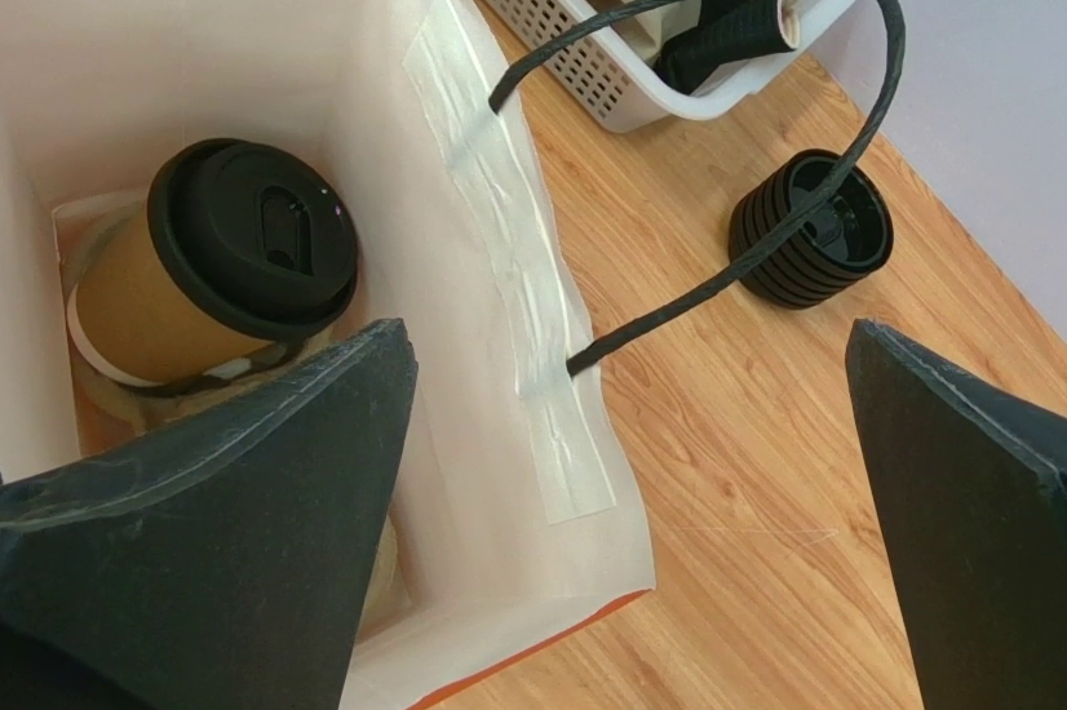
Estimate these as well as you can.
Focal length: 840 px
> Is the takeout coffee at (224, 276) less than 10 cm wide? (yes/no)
yes
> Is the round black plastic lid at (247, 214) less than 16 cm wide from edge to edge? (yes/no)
yes
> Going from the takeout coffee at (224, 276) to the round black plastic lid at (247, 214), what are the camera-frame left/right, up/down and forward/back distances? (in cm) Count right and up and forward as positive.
(0.3, 2.4, 1.3)
